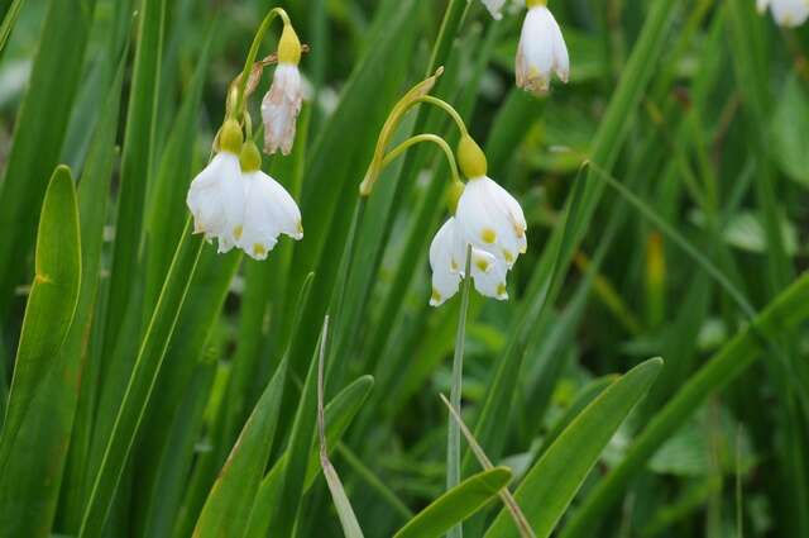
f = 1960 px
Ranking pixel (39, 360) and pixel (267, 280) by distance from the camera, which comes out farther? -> pixel (267, 280)
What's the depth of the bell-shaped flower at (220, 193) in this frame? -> 39.2 cm
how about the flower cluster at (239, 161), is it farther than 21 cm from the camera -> yes
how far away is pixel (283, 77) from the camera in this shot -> 38.5 cm
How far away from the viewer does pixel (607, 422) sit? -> 42.1 cm
